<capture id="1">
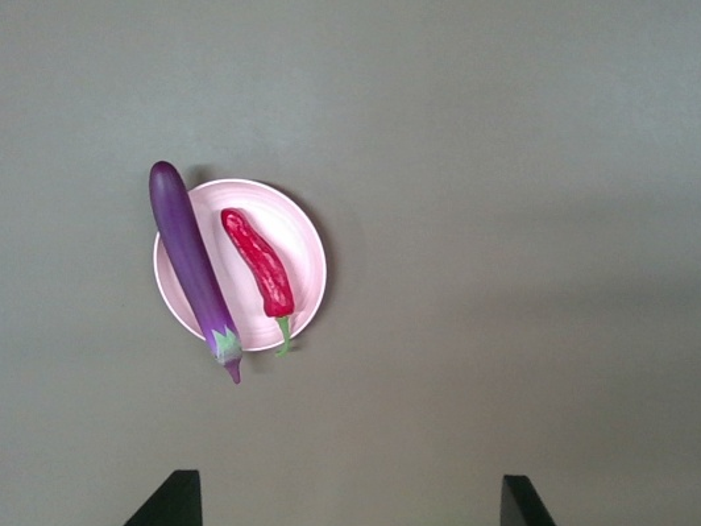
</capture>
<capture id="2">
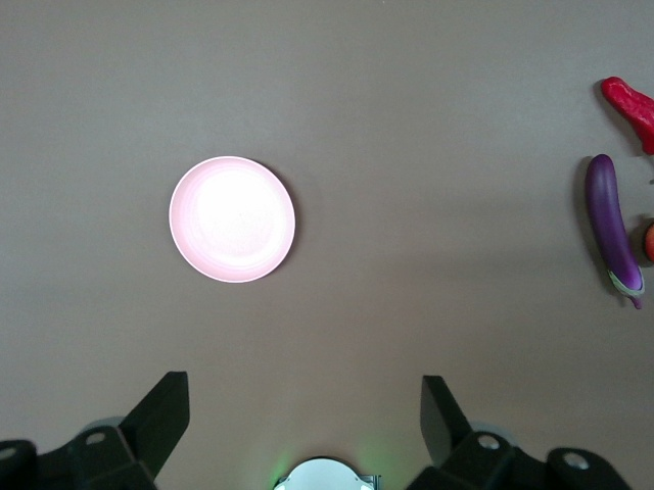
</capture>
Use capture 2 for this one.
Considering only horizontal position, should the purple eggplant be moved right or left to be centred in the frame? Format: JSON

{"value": "left"}

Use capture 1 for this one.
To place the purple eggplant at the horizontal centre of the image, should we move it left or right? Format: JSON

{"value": "right"}

